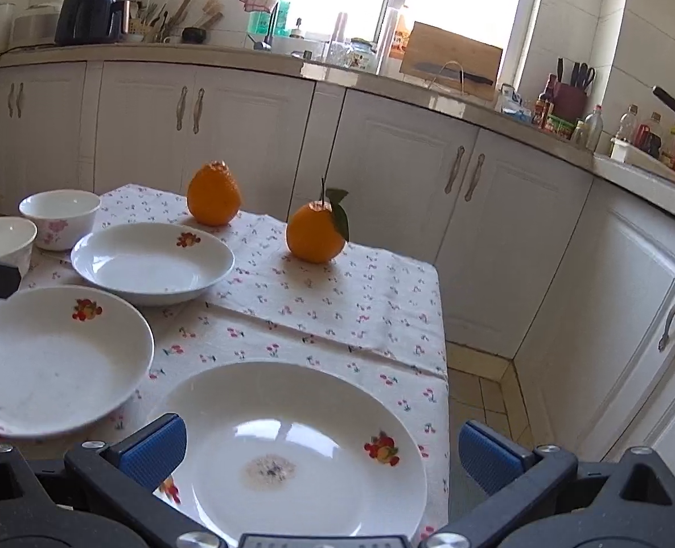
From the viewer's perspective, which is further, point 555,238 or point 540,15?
point 540,15

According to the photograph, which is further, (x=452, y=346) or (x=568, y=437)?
(x=452, y=346)

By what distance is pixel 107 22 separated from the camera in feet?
3.811

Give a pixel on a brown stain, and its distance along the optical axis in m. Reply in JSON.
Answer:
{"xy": [272, 471], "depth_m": 0.256}

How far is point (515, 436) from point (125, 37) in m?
1.914

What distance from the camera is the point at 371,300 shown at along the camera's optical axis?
1.712 feet

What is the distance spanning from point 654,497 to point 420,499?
0.640ft

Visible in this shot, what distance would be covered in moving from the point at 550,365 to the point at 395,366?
86.1cm

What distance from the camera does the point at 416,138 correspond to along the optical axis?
1.133 metres

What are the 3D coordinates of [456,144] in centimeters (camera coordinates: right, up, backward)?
(33.0, 36.7, -111.8)

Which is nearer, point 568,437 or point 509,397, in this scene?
point 568,437

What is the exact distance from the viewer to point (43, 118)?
125.8cm

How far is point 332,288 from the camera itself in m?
0.528

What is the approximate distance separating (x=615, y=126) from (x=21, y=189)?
227.8cm

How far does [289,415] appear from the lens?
30.2 cm

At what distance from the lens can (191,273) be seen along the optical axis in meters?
0.474

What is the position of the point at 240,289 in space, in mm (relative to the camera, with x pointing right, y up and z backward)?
(-109, -16, -471)

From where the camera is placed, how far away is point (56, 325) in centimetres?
31.7
